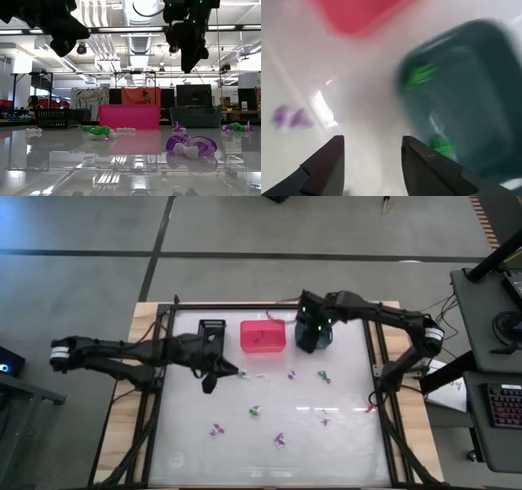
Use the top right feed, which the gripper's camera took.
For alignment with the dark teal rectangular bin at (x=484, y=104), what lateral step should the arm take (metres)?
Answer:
0.123 meters to the right
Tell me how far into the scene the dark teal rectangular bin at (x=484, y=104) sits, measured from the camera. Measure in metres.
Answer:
0.251 meters
